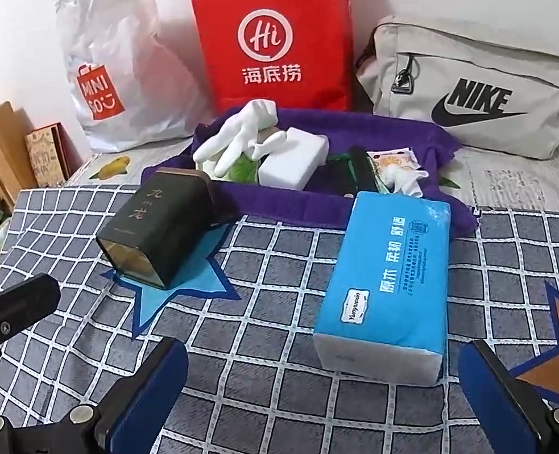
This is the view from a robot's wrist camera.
(1) Quick one: depth of point column 550, row 36, in mm? Roughly is fine.
Solution: The depth is 427 millimeters.
(2) Quick one: depth of point column 240, row 412, in mm? Roughly is fine.
Solution: The depth is 236 millimeters.
(3) Quick one: depth of point column 495, row 28, in mm? Roughly is fine.
Solution: The depth is 462 millimeters.
(4) Quick one: depth of point column 351, row 252, in mm? Roughly is fine.
Solution: The depth is 265 millimeters.
